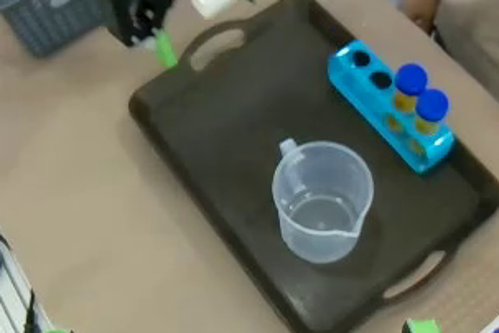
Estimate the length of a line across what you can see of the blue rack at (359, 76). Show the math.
Real size ≈ 17.5 cm
Edges: (335, 52), (441, 158)
Apparent size = √((441 - 335)² + (158 - 52)²) = 150 px
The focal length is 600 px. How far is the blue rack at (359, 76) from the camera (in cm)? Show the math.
Distance = focal length × real size / apparent size = 600 × 17.5 / 150 = 70.0 cm
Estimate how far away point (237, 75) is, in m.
0.765
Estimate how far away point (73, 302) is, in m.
0.661
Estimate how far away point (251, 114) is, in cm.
73.6
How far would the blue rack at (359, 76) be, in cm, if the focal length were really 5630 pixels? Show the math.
Distance = focal length × real size / apparent size = 5630 × 17.5 / 150 = 656.8 cm
